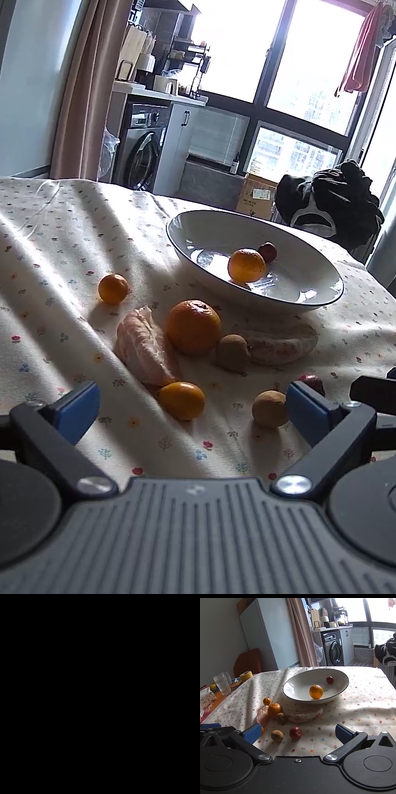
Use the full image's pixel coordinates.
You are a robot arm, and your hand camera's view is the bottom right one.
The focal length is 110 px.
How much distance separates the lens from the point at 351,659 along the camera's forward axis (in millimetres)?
2317

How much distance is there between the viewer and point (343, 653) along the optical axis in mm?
2024

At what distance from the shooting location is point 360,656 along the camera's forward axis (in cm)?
233.3

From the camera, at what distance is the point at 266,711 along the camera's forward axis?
31.5 centimetres

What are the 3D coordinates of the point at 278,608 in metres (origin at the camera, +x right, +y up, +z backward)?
(-0.202, 0.935, -0.945)

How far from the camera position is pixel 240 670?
4.083 feet

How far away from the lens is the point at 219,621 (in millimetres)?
927

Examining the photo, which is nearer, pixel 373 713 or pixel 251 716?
pixel 373 713

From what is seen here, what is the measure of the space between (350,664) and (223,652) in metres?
2.420

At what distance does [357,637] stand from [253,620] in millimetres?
2357

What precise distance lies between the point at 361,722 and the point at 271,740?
20.2 centimetres

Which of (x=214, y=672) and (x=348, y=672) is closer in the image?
(x=348, y=672)

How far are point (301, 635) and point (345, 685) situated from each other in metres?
1.100

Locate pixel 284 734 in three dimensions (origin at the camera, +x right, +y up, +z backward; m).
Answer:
(-0.029, -0.086, -0.244)

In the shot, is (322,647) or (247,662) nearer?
(247,662)

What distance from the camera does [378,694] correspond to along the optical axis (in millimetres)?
273

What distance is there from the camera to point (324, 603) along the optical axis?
210.3cm
